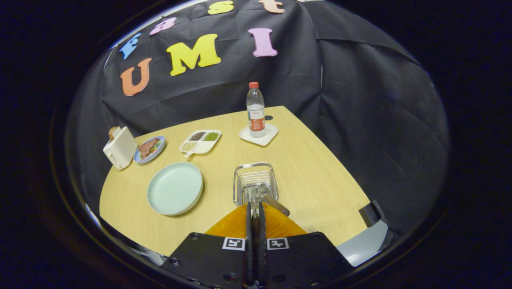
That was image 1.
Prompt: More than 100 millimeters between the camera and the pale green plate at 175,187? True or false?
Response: True

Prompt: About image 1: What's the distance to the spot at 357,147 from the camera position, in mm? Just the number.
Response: 671

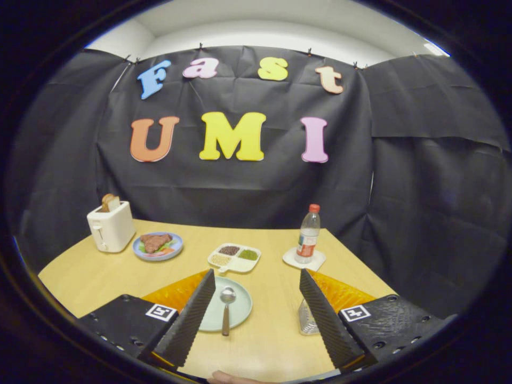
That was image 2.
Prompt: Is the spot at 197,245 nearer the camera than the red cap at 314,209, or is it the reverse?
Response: red cap at 314,209

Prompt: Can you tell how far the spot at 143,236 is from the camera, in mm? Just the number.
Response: 525

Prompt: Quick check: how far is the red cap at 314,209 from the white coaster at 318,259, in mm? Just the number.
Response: 213

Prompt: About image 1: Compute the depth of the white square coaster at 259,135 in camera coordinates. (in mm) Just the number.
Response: 484

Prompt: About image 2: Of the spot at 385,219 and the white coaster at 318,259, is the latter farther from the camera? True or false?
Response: False

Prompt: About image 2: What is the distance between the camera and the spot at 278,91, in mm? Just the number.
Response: 862

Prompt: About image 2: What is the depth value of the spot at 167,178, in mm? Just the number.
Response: 860

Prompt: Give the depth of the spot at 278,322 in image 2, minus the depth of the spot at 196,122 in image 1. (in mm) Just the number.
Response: -428

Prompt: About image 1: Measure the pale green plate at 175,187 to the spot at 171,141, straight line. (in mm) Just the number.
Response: 343

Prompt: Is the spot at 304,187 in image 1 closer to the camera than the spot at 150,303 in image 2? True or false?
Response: False

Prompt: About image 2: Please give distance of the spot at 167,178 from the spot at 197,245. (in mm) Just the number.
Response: 486

